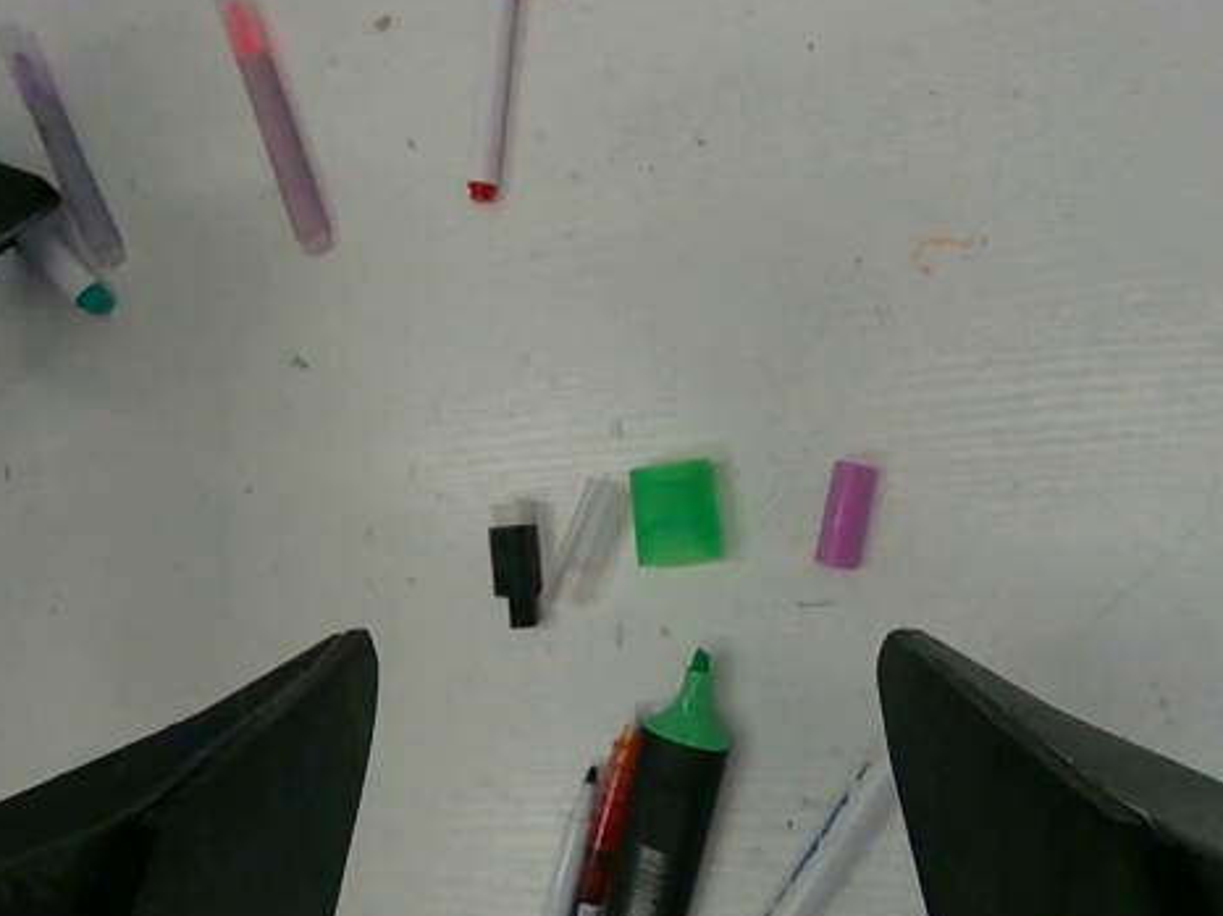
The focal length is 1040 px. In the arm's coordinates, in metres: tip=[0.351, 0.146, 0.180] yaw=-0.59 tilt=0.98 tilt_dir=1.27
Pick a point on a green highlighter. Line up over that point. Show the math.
Green highlighter: at (681, 741)
Going straight down, the gripper lands at: (852, 570)
Gap right in the picture ~ -0.049 m
Gap up in the picture ~ -0.051 m
Picture right, in the arm's axes = (cos(yaw), sin(yaw)) = (cos(-0.59), sin(-0.59)) = (0.831, -0.556)
Picture up, in the arm's axes = (-sin(yaw), cos(yaw)) = (0.556, 0.831)
Move = gap right * picture right + gap up * picture up = -0.049 * (0.831, -0.556) + (-0.051) * (0.556, 0.831) = (-0.069, -0.015) m
Target = tip + move = (0.351, 0.146) + (-0.069, -0.015) = (0.282, 0.131) m
Distance to move = sqrt((-0.069)**2 + (-0.015)**2) = 0.071 m
Lined up before moving (within 0.02 m)? 0.071 >= 0.02, so no
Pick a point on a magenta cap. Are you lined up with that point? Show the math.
Magenta cap: at (843, 526)
Going straight down, the gripper lands at: (852, 570)
Gap right in the picture ~ -0.002 m
Gap up in the picture ~ 0.013 m
Picture right, in the arm's axes = (cos(yaw), sin(yaw)) = (cos(-0.59), sin(-0.59)) = (0.831, -0.556)
Picture up, in the arm's axes = (-sin(yaw), cos(yaw)) = (0.556, 0.831)
Move = gap right * picture right + gap up * picture up = -0.002 * (0.831, -0.556) + 0.013 * (0.556, 0.831) = (0.006, 0.012) m
Target = tip + move = (0.351, 0.146) + (0.006, 0.012) = (0.357, 0.158) m
Distance to move = sqrt(0.006**2 + 0.012**2) = 0.013 m
Lined up (within 0.02 m)? 0.013 < 0.02, so yes
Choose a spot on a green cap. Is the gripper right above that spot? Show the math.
Green cap: at (675, 497)
Going straight down, the gripper lands at: (852, 570)
Gap right in the picture ~ -0.052 m
Gap up in the picture ~ 0.022 m
Picture right, in the arm's axes = (cos(yaw), sin(yaw)) = (cos(-0.59), sin(-0.59)) = (0.831, -0.556)
Picture up, in the arm's axes = (-sin(yaw), cos(yaw)) = (0.556, 0.831)
Move = gap right * picture right + gap up * picture up = -0.052 * (0.831, -0.556) + 0.022 * (0.556, 0.831) = (-0.031, 0.047) m
Target = tip + move = (0.351, 0.146) + (-0.031, 0.047) = (0.320, 0.193) m
Distance to move = sqrt((-0.031)**2 + 0.047**2) = 0.056 m
Lined up (within 0.02 m)? 0.056 >= 0.02, so no
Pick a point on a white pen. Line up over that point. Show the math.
White pen: at (565, 877)
Going straight down, the gripper lands at: (852, 570)
Gap right in the picture ~ -0.094 m
Gap up in the picture ~ -0.100 m
Picture right, in the arm's axes = (cos(yaw), sin(yaw)) = (cos(-0.59), sin(-0.59)) = (0.831, -0.556)
Picture up, in the arm's axes = (-sin(yaw), cos(yaw)) = (0.556, 0.831)
Move = gap right * picture right + gap up * picture up = -0.094 * (0.831, -0.556) + (-0.100) * (0.556, 0.831) = (-0.134, -0.031) m
Target = tip + move = (0.351, 0.146) + (-0.134, -0.031) = (0.217, 0.115) m
Distance to move = sqrt((-0.134)**2 + (-0.031)**2) = 0.138 m
Lined up before moving (within 0.02 m)? 0.138 >= 0.02, so no
